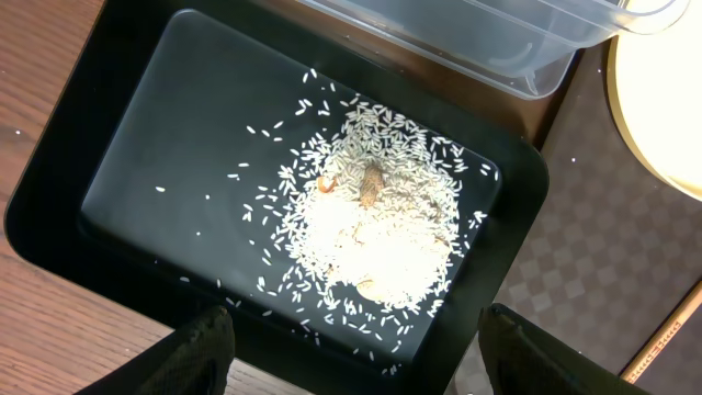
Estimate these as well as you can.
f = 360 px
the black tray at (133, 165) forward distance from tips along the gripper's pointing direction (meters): 0.150
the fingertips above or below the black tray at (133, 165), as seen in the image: below
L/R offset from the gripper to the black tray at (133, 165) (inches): left by 5.7
